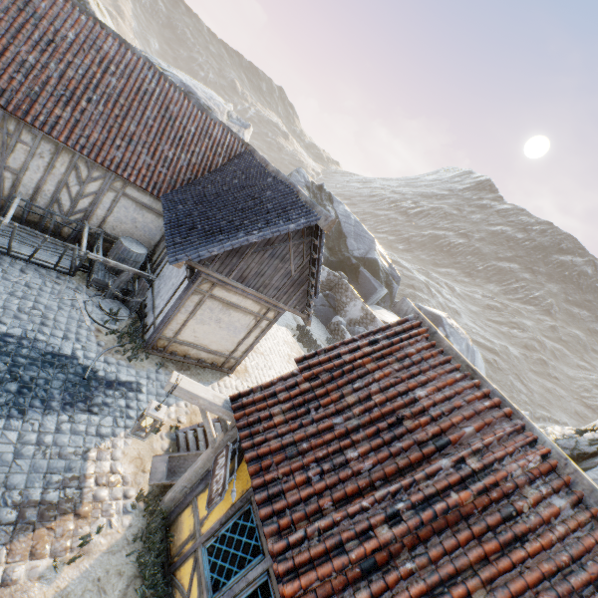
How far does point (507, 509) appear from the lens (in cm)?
382

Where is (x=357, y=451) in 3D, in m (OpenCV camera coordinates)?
(0.82, 2.15, 4.52)

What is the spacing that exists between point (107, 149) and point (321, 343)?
45.3ft

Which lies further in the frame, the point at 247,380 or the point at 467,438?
the point at 247,380

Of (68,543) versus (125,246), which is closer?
(68,543)

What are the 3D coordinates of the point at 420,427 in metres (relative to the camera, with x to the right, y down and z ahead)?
(1.76, 1.85, 4.65)

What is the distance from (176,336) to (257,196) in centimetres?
469

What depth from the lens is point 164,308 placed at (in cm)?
914

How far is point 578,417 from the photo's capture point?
145 ft

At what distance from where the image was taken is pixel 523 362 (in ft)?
166

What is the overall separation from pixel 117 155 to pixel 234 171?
3.70 metres

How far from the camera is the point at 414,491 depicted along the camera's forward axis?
4.00 m

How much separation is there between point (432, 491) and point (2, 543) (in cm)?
587

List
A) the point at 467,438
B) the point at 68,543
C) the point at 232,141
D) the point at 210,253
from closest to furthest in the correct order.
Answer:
the point at 467,438 < the point at 68,543 < the point at 210,253 < the point at 232,141

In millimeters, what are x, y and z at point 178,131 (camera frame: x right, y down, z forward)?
(-4236, -5941, 11169)

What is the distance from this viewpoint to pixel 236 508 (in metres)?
4.87

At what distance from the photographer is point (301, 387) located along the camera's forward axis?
17.4 ft

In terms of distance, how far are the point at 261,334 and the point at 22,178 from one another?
8132 mm

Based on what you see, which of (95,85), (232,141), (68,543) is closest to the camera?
(68,543)

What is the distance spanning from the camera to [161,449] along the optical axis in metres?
7.15

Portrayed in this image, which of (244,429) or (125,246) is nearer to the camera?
(244,429)

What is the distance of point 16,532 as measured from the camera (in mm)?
4697

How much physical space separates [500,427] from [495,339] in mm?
57327
